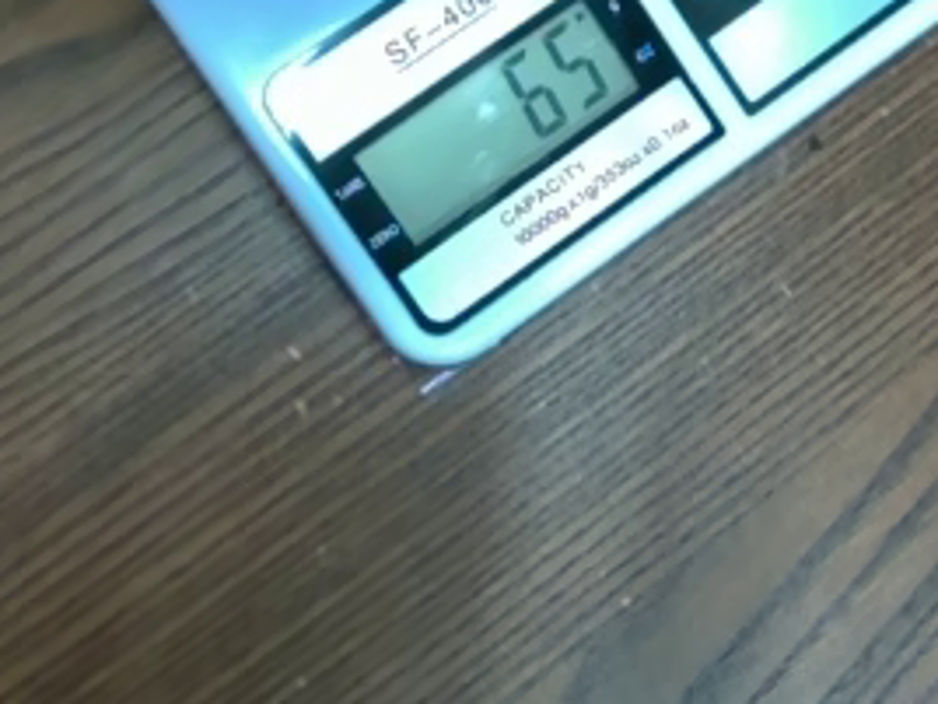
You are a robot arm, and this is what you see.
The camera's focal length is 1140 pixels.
What's the span of the display at (526, 99) along its longest direction?
[1] 2.2 cm
[2] 5.1 cm
[3] 3.4 cm
[2] 5.1 cm
Set the gripper width for the display at (526, 99): how wide is it, in centimetres?
2.0 cm
camera to the display at (526, 99) distance pls
[1] 21.0 cm
[2] 92.2 cm
[3] 193.3 cm
[4] 44.0 cm
[1] 21.0 cm
